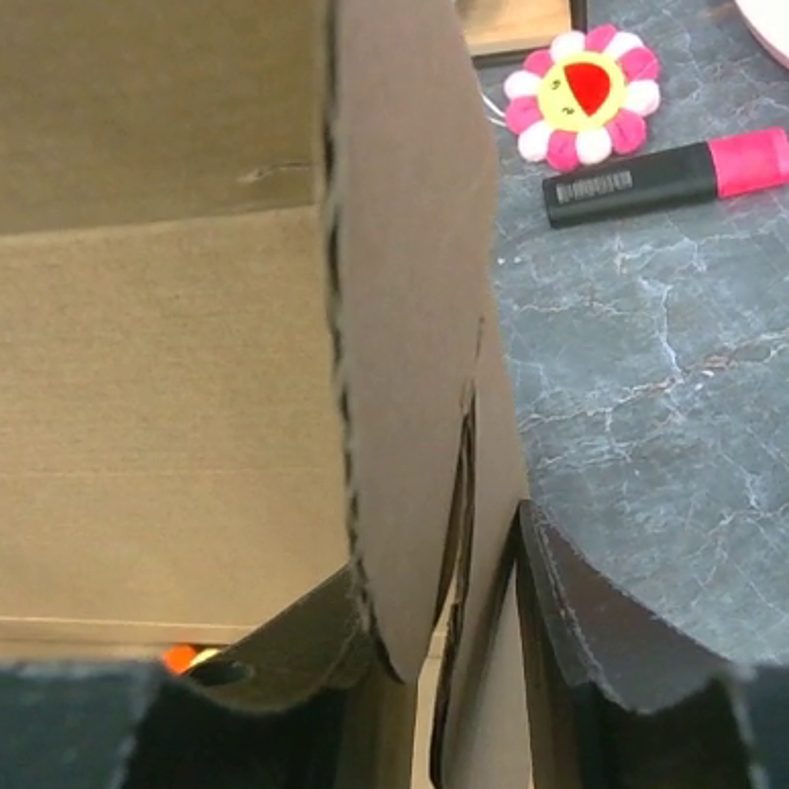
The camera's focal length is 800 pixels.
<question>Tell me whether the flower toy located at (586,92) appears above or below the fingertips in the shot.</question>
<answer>above</answer>
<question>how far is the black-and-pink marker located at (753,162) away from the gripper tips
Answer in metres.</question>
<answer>about 0.252 metres</answer>
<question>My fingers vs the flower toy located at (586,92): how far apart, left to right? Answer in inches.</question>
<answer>right 2.0 inches</answer>
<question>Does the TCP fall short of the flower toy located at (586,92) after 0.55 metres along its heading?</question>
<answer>nope</answer>
